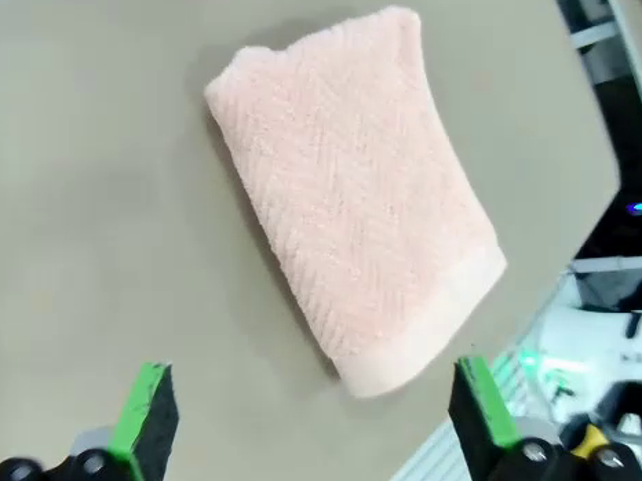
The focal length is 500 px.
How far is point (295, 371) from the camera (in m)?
0.37
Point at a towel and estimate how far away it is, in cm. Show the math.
Pixel: (351, 190)
Edge pixels: (304, 37), (424, 370)
Apparent size = sqrt((424 - 304)^2 + (370 - 37)^2) = 354 px
Real size: about 25.7 cm
Depth = focal length * real size / apparent size = 500 * 25.7 / 354 = 36.3 cm
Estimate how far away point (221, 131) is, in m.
0.32
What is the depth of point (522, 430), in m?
0.12
